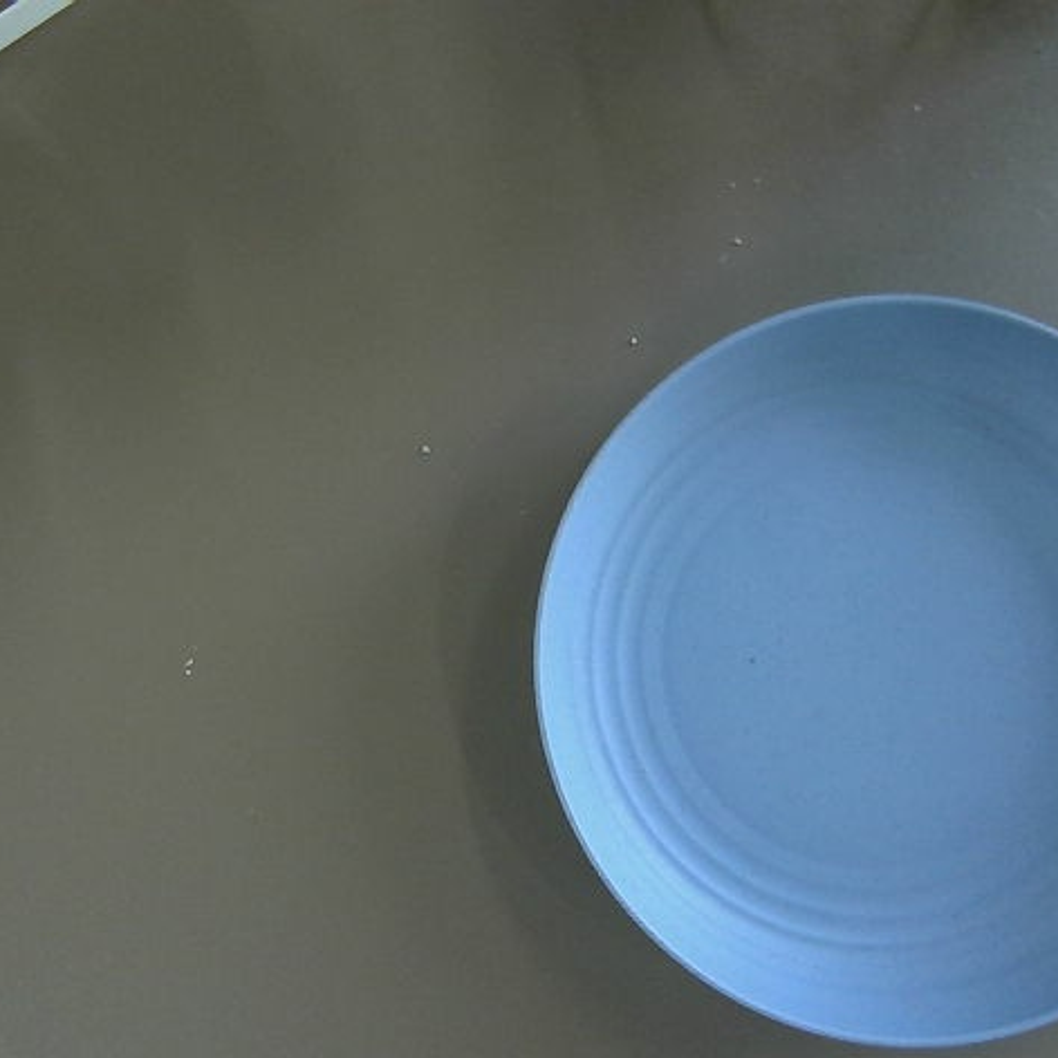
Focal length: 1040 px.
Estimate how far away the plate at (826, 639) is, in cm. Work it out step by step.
Physical size ≈ 22.1 cm
Edges: (823, 303), (823, 1032)
Apparent size = 1032 - 303 = 729 px
Depth = focal length * physical size / apparent size = 1040 * 22.1 / 729 = 31.5 cm
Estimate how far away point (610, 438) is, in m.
0.32
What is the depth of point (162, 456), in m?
0.35
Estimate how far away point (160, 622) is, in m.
0.34
